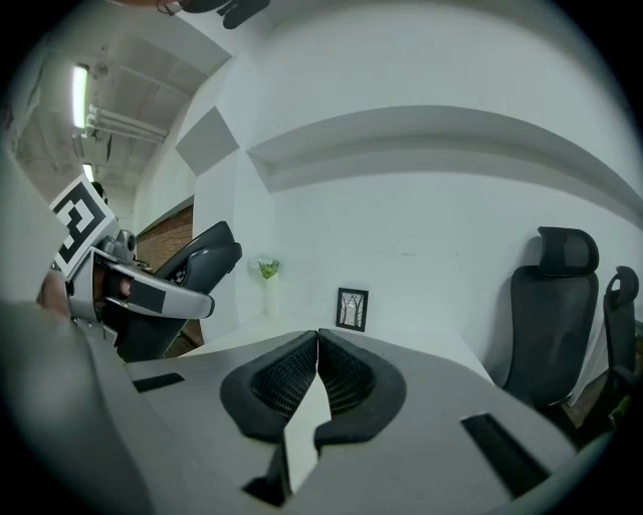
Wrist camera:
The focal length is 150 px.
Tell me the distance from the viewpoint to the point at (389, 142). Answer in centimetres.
46.3

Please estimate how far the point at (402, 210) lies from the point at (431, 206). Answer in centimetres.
10.2

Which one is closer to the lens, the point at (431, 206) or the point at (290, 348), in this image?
point at (290, 348)

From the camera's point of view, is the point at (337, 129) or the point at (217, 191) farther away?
point at (217, 191)

